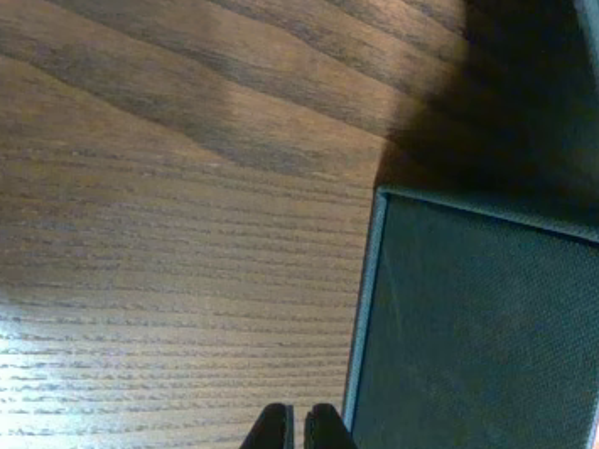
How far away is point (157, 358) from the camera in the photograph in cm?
14.9

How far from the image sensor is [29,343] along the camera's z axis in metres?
0.132

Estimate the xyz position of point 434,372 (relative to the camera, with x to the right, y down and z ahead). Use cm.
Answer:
(3.9, 4.3, 15.9)

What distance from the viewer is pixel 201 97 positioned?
14.0 cm

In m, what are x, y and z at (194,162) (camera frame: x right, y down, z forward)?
(-0.027, -0.016, 0.143)

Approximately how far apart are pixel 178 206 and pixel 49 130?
35mm

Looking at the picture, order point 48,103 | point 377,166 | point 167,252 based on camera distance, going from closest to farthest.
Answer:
point 48,103
point 167,252
point 377,166

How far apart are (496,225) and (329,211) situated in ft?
0.160

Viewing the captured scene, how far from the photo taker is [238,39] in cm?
14.1

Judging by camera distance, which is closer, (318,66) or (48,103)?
(48,103)

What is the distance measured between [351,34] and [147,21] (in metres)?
0.058

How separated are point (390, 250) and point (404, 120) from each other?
0.041 m

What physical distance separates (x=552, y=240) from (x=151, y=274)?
9.9 cm

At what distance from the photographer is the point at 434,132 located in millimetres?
179

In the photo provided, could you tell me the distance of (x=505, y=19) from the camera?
18.3cm

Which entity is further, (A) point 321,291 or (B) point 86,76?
(A) point 321,291

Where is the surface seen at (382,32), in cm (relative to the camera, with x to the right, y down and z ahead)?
(2.4, -5.6, 16.1)

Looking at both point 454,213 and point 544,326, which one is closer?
point 544,326

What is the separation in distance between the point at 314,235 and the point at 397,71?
5.5cm

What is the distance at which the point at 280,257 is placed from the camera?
16.1 centimetres

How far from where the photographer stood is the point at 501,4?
18.1cm

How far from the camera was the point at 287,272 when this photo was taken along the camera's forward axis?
16.3 cm

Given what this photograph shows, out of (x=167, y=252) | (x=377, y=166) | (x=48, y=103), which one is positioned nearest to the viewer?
(x=48, y=103)
